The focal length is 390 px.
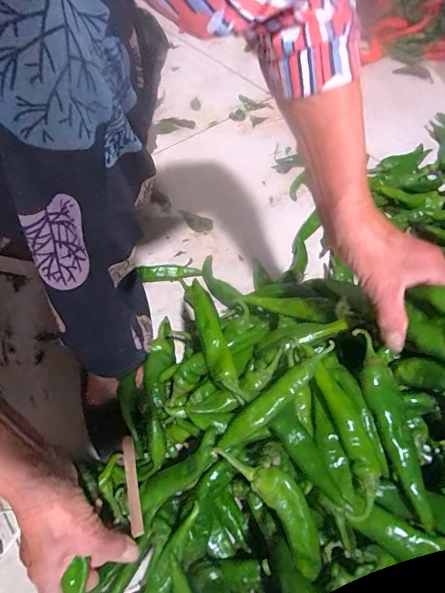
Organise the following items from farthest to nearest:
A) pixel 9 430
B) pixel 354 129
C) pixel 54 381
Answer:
pixel 54 381 > pixel 354 129 > pixel 9 430

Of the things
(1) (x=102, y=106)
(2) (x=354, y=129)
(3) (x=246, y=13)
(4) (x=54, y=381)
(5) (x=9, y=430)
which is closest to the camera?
(1) (x=102, y=106)

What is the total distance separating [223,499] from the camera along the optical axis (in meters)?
0.403

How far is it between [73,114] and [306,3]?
0.760ft

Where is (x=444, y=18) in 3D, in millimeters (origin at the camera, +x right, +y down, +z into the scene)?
(570, -715, 999)

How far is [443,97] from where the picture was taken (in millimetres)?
910

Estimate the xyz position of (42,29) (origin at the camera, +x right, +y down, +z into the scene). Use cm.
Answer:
(-6.2, -9.3, 13.3)

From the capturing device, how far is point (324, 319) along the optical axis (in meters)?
0.440

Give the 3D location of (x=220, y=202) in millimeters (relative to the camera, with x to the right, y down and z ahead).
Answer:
(-3, -169, 690)

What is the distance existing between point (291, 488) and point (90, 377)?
26.9cm

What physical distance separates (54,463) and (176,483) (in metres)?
0.112

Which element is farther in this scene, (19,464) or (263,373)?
(263,373)

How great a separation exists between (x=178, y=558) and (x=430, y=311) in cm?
32.1

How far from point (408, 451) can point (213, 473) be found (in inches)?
6.94

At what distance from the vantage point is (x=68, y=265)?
20.6cm

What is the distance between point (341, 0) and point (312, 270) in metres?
0.372

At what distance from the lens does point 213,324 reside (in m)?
0.403

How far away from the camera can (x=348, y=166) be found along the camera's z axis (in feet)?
1.069

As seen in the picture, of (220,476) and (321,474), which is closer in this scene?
(321,474)

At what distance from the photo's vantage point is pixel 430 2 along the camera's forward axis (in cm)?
97.9

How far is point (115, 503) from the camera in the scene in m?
0.386

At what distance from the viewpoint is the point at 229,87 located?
90.1cm
